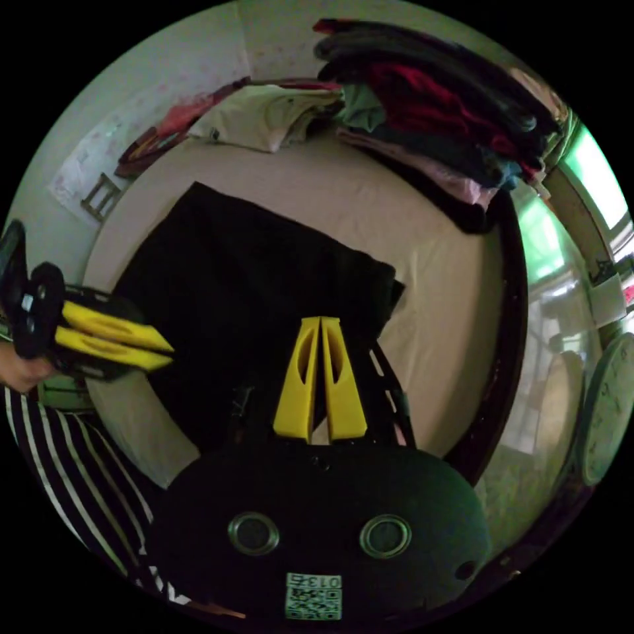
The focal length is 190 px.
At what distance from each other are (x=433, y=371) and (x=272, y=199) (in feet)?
1.310

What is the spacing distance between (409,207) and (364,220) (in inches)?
4.18

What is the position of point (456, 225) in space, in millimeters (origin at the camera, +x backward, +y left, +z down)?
(-279, -272, -195)

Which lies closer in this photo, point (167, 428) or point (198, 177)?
point (167, 428)

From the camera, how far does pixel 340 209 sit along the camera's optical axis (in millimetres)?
290

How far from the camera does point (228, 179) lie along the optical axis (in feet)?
1.082

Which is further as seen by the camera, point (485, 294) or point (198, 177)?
point (198, 177)

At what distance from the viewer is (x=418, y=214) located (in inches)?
11.21

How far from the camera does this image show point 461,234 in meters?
0.275

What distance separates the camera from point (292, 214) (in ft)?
0.954

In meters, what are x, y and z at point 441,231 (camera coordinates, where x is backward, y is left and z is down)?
(-0.276, -0.225, -0.171)

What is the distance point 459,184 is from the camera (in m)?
0.237

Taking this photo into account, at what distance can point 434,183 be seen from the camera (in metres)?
0.275

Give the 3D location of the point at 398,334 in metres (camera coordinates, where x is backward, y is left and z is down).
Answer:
(-0.240, -0.108, 0.014)

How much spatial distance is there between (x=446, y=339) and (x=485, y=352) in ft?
0.280

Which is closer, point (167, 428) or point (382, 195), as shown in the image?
point (167, 428)

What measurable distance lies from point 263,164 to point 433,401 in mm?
582

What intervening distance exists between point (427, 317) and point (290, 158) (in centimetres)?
45.3

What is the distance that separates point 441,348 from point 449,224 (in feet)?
0.808

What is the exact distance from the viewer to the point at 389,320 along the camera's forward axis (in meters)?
0.245

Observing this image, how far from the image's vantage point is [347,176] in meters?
0.312
